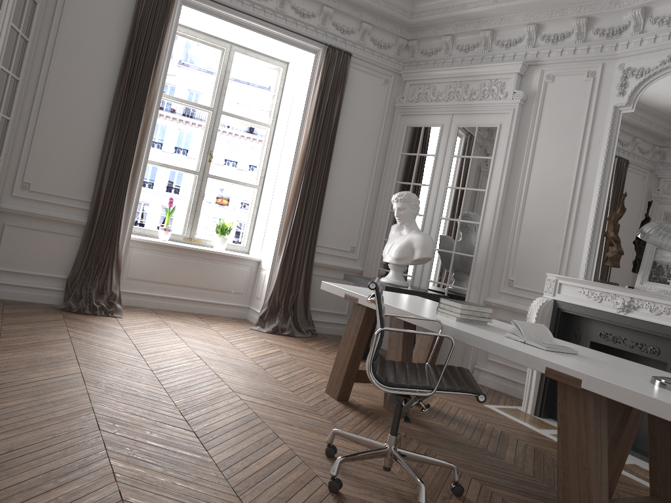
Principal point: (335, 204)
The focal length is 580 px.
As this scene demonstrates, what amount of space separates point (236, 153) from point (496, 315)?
5468 millimetres

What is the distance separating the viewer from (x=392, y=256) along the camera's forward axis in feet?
18.1

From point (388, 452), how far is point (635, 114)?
11.9 ft

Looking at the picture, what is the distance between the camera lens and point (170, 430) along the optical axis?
9.26 feet

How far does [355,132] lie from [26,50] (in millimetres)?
3372

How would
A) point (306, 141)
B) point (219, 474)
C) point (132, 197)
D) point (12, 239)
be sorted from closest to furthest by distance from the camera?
point (219, 474) < point (12, 239) < point (132, 197) < point (306, 141)

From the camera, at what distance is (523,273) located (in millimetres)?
5394

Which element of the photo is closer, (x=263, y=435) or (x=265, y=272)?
(x=263, y=435)

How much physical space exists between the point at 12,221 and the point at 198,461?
346 cm

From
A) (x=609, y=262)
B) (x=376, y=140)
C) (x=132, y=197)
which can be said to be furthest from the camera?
(x=376, y=140)

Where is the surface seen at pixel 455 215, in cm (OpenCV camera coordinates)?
(124, 11, 596)

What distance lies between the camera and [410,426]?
12.1 feet

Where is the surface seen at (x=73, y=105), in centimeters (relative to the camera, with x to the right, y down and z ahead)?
(-235, -89, 521)

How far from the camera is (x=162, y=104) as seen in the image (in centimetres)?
904

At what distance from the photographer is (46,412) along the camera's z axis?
2743 mm

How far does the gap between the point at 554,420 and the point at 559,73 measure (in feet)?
10.2

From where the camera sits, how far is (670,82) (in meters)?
4.62

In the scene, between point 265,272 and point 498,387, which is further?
point 265,272

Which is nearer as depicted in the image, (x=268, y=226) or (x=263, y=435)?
(x=263, y=435)

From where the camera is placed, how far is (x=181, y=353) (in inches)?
171

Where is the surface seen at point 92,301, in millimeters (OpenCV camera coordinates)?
(-2139, 854, 5089)

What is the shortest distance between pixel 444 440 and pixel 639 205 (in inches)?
99.3

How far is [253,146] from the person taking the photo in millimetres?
9638
